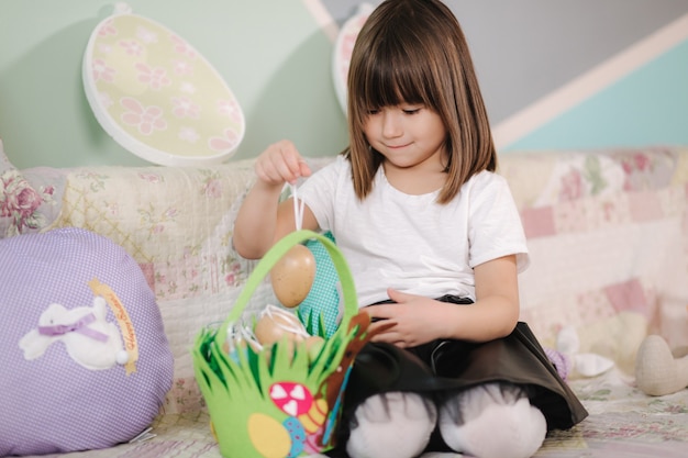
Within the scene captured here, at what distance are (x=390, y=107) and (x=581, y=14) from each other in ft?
3.78

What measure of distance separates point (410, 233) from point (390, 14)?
0.34 m

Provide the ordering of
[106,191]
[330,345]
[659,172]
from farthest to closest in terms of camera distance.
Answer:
[659,172], [106,191], [330,345]

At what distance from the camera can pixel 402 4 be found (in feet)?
4.13

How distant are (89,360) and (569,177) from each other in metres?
1.11

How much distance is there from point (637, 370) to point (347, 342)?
2.35ft

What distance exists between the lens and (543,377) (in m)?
1.07

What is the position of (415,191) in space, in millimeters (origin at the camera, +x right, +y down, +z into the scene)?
(116, -60, 1304)

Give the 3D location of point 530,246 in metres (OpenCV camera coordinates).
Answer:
(0.39, 0.04, 1.69)

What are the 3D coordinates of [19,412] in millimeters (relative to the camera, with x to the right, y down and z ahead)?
(-416, 235, 1040)

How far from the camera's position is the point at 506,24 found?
2.05 metres

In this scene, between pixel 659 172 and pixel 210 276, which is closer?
pixel 210 276

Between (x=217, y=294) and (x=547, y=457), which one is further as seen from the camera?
(x=217, y=294)

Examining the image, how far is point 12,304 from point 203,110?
2.10 feet

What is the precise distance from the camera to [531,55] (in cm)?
209

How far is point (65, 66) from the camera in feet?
4.89

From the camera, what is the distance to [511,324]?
116 cm

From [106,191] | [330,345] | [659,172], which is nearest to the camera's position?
[330,345]

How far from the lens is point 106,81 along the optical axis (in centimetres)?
147

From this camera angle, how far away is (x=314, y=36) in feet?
5.92

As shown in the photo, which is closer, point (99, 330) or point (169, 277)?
point (99, 330)

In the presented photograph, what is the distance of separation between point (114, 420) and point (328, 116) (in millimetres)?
938

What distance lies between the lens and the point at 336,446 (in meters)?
1.02
